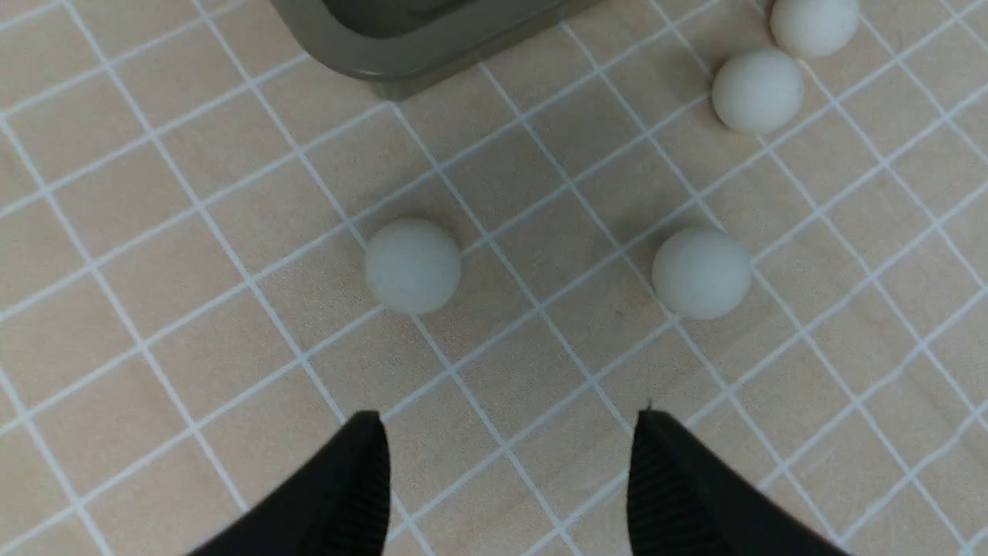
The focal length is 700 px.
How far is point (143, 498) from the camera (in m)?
0.269
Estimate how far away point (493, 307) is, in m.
0.307
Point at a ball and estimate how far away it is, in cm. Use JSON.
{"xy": [701, 267], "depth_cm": 28.7}
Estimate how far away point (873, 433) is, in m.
0.316
